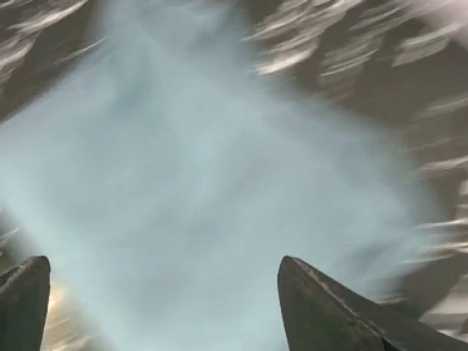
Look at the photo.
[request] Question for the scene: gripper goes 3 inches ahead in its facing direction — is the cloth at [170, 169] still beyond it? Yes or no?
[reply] Yes.
